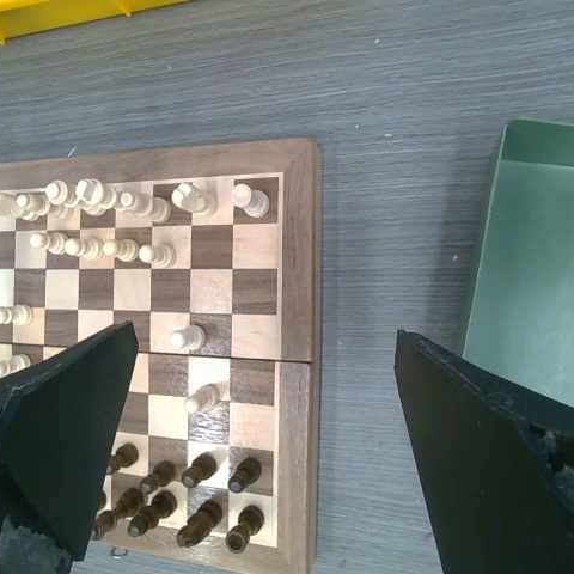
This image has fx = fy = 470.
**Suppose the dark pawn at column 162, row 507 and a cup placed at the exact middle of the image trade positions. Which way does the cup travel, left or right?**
Left.

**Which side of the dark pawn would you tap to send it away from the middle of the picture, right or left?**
Right.

